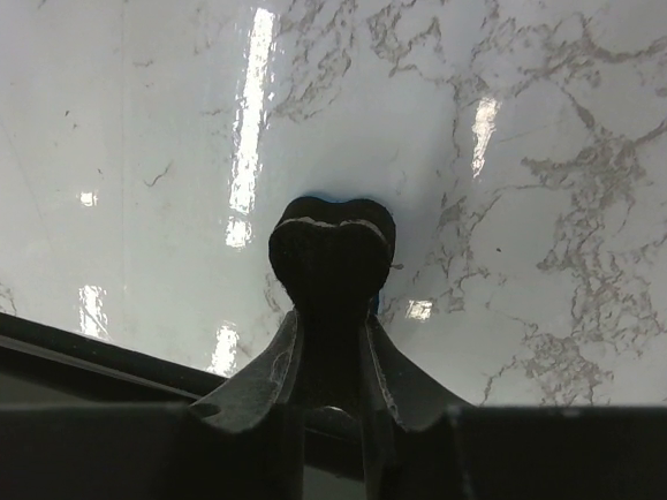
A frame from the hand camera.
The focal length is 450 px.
<question>What distance is the surface at (93,307) from the camera at? Answer in a sentence.</question>
<answer>In camera coordinates, the surface at (93,307) has a depth of 18.6 cm.</answer>
<question>Depth of the surface at (210,2) from the viewer? Answer in a sentence.</question>
<answer>The surface at (210,2) lies at roughly 13.3 cm from the camera.</answer>
<question>Could you work out the distance between the surface at (130,399) and the surface at (93,307)? Answer in a sentence.</question>
<answer>Going straight from the surface at (130,399) to the surface at (93,307) covers 4.8 cm.</answer>
<question>Depth of the surface at (275,345) from the viewer? Answer in a sentence.</question>
<answer>In this image, the depth of the surface at (275,345) is roughly 11.2 cm.</answer>
<question>How much distance separates the camera from the surface at (90,78)? Answer in a sentence.</question>
<answer>The image puts the surface at (90,78) at a depth of 14.8 cm.</answer>
<question>Which one is closer up, the surface at (176,106) or the surface at (130,399)? Answer in a sentence.</question>
<answer>Of the surface at (176,106) and the surface at (130,399), the shallower in depth is the surface at (176,106).</answer>
<question>Is the surface at (585,192) less than 7 cm out from the lens? Reply YES or NO.</question>
<answer>NO</answer>
